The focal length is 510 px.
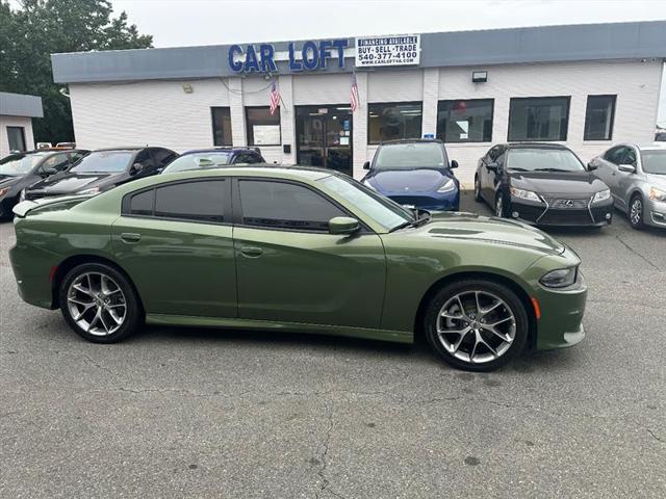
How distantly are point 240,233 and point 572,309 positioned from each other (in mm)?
2563

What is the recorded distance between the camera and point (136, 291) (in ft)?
14.2

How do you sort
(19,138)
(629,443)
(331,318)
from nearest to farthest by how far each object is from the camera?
(629,443) → (331,318) → (19,138)

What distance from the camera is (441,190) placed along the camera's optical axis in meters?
8.16

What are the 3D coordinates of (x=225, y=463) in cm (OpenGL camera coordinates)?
(-58, -115, -274)

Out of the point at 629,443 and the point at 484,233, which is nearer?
the point at 629,443

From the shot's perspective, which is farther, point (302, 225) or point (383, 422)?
point (302, 225)

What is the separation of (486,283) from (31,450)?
3.07 metres

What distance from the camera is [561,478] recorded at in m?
2.58

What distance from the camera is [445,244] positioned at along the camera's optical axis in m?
3.76

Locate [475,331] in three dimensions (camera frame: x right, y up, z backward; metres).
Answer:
(1.05, -0.60, -3.75)

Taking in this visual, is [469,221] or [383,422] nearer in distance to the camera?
[383,422]

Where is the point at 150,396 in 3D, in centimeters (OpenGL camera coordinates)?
(-125, -101, -347)

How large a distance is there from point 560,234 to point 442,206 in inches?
104

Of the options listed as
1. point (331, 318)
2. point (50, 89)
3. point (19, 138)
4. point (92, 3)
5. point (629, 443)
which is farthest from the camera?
point (92, 3)

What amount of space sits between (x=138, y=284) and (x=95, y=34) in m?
49.4

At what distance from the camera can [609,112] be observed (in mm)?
14820

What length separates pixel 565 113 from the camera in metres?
14.9

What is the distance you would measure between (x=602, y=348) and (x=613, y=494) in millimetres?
1961

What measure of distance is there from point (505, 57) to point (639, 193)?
6.87m

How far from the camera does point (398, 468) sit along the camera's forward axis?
2.68 m

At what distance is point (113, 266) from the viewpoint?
434 cm

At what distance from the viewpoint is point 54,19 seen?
41.8m
